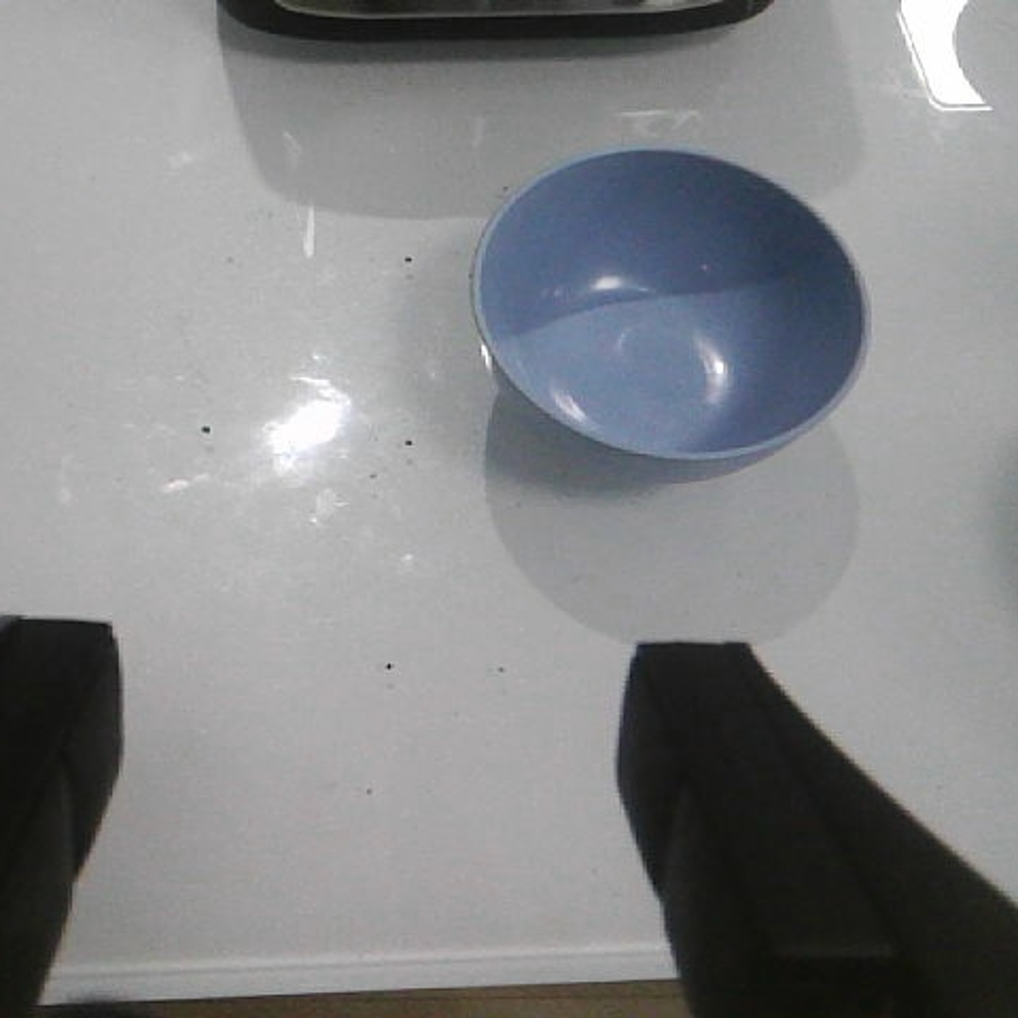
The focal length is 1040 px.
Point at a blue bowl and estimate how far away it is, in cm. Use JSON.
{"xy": [669, 302], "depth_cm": 41.6}
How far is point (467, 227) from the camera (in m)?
0.44
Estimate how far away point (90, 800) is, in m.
0.10
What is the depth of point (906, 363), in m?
0.41
